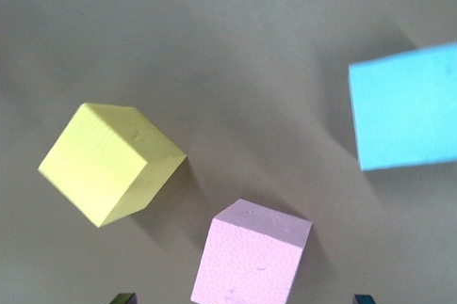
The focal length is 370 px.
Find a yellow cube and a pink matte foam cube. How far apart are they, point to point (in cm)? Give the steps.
Yellow cube: pixel (110, 161), depth ≈ 24.0 cm
Pink matte foam cube: pixel (255, 243), depth ≈ 22.9 cm
Gap across the image ≈ 10.9 cm
Depth gap = 24.0 - 22.9 = 1.1 cm
Total distance = sqrt(gap across the image^2 + depth gap^2) = sqrt(10.9^2 + 1.1^2) = 11.0 cm
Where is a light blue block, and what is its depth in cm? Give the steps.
Location: (408, 95)
Opposite edges: (404, 53), (416, 164)
Size in the image = sqrt((416 - 404)^2 + (164 - 53)^2) = 112 px
True size ≈ 6.2 cm
Distance from the camera = focal length * true size / size in the image = 370 * 6.2 / 112 = 20.5 cm
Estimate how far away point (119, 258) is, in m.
0.320
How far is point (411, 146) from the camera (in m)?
0.205
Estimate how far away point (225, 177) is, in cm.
29.0
